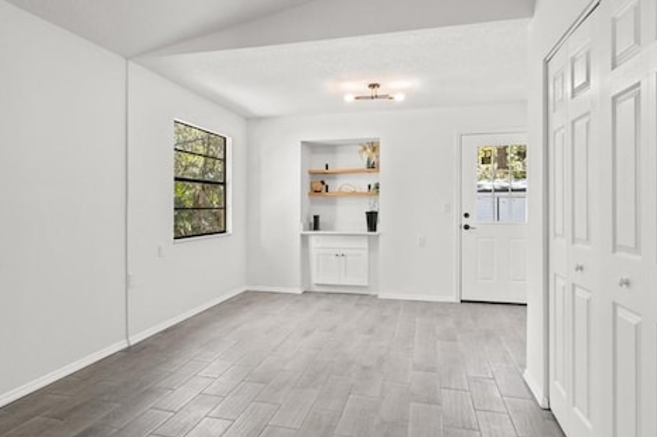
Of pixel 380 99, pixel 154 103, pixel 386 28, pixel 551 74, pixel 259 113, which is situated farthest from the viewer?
pixel 259 113

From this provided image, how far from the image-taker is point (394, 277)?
6038 millimetres

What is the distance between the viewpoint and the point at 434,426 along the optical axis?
2557mm

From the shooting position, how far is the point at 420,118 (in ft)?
19.4

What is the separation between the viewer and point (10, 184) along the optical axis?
2.77 metres

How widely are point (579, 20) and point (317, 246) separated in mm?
4545

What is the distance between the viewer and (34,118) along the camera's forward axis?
2936mm

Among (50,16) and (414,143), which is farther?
(414,143)

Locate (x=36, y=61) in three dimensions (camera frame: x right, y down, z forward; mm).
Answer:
(-1942, -1041, 2943)

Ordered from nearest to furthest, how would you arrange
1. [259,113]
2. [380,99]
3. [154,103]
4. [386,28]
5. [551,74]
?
[551,74] < [386,28] < [154,103] < [380,99] < [259,113]

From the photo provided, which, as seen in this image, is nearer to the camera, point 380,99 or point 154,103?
point 154,103

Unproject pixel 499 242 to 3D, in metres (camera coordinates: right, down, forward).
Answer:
(2.07, 0.29, 5.76)

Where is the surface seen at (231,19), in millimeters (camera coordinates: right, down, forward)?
(-752, -1531, 3487)

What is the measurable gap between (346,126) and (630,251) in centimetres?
471

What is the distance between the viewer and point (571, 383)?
2.37 meters

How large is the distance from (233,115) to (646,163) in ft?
16.9

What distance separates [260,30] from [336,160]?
10.8 ft

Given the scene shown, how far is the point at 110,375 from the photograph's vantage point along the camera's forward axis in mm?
3220

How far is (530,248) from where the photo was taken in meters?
3.09

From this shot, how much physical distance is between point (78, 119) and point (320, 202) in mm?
3853

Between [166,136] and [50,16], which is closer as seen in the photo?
[50,16]

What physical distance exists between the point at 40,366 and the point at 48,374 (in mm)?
98

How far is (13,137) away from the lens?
278 cm
